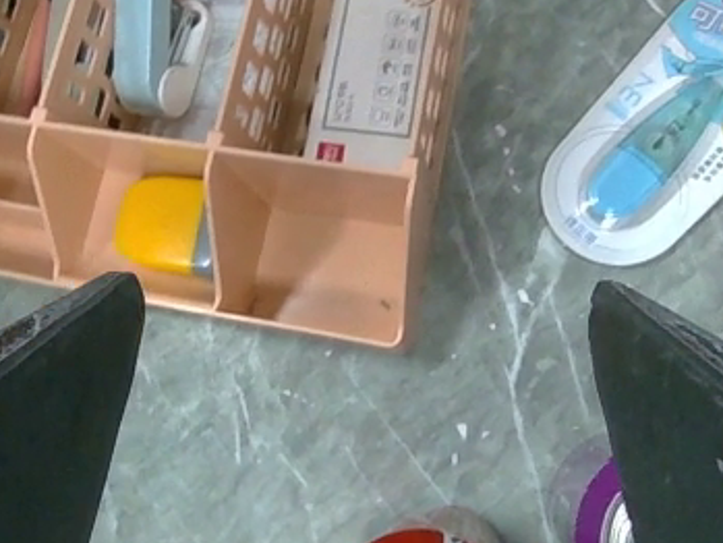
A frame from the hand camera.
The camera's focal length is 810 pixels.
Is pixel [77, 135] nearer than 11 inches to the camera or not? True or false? false
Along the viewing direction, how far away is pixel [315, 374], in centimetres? approximately 39.2 centimetres
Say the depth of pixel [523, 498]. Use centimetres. approximately 36.8 centimetres
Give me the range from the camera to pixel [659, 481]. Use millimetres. approximately 117 millimetres
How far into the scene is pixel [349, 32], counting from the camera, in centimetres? approximately 37.5 centimetres
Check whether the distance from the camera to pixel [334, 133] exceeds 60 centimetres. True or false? false
